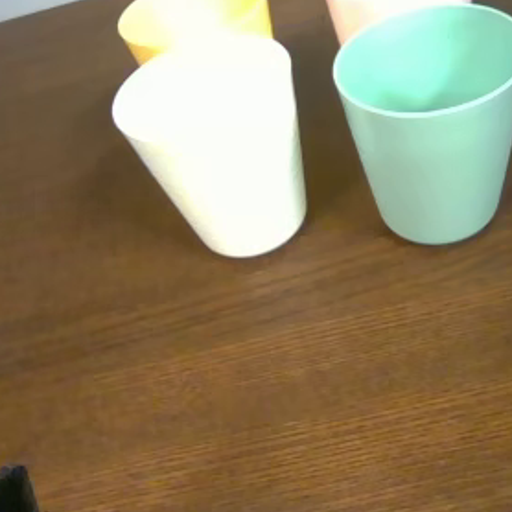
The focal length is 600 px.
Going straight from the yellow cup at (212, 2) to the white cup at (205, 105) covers 0.085 meters.
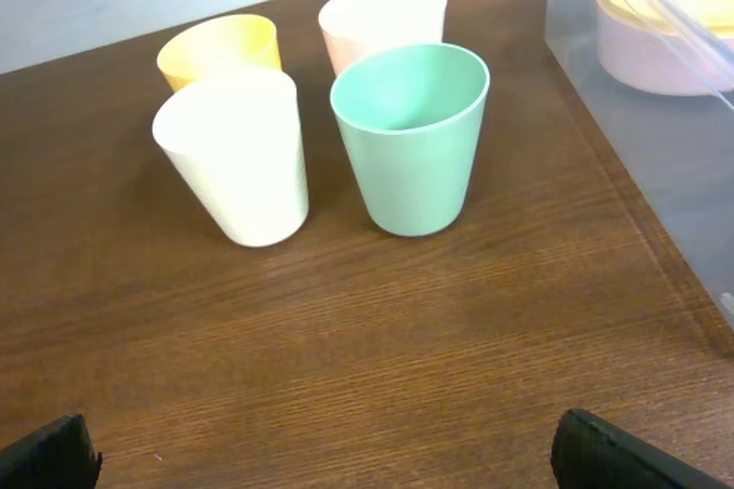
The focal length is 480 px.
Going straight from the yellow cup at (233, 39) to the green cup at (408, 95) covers 0.136 meters.
